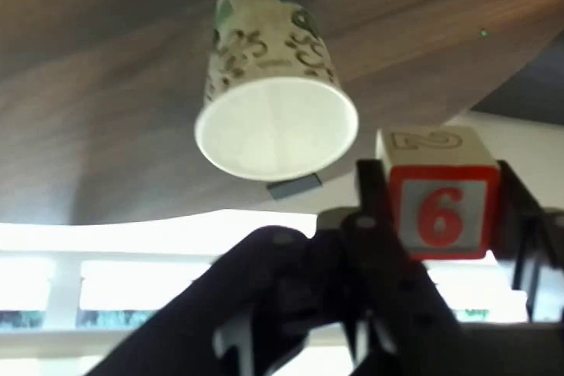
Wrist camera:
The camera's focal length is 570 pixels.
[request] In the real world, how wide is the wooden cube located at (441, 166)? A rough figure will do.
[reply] Approximately 0.03 m.
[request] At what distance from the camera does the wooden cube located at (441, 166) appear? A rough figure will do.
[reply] That's 0.15 m.
